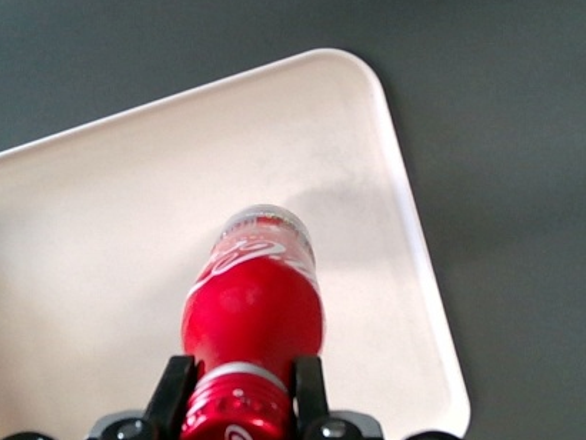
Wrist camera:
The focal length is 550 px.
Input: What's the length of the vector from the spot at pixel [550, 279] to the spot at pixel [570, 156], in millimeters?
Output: About 75 mm, straight-line.
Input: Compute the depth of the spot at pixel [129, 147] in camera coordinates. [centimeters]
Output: 34.0 cm or so.
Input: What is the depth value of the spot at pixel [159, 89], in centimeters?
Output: The spot at pixel [159, 89] sits about 33.4 cm away.
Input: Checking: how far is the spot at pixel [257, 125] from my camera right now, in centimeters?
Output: 33.3 cm, roughly.
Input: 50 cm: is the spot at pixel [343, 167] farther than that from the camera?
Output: No.
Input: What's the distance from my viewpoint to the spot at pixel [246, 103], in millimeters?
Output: The depth is 331 mm.
